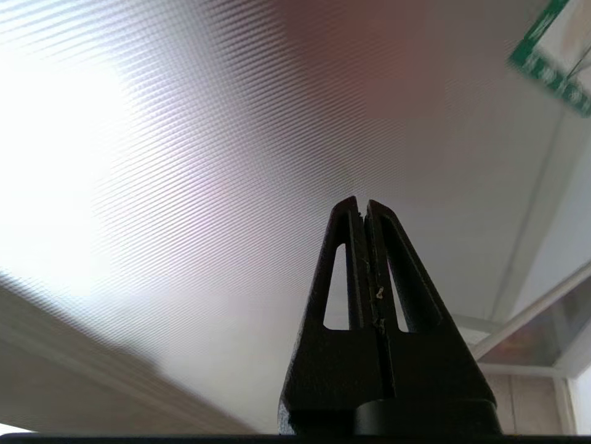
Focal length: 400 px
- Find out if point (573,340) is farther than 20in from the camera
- yes
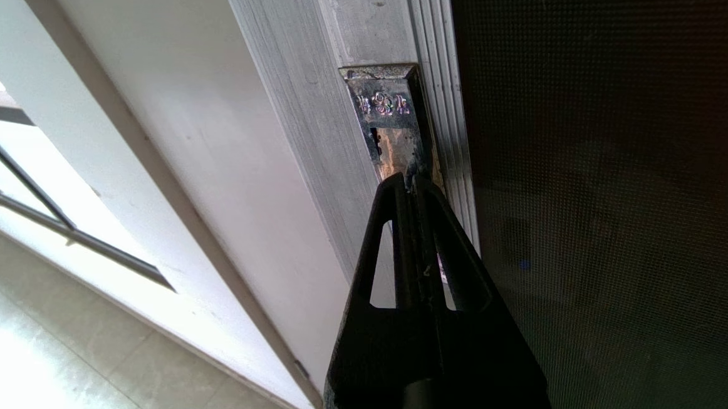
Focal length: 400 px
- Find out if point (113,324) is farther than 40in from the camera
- yes
